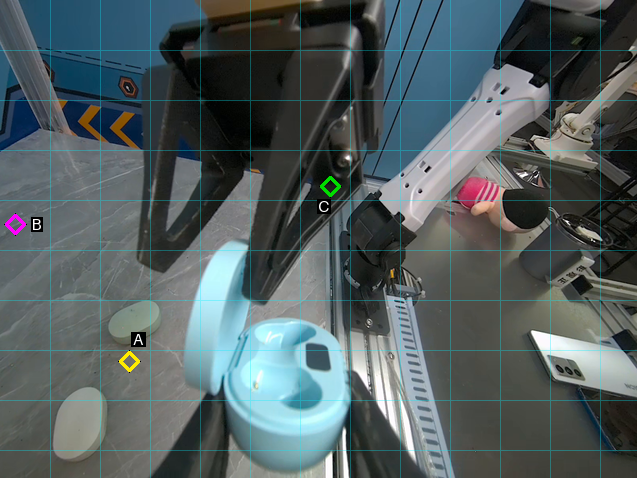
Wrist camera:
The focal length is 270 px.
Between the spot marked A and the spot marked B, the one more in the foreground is the spot marked A.
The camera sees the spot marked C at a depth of 0.129 m.
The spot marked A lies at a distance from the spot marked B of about 0.322 m.
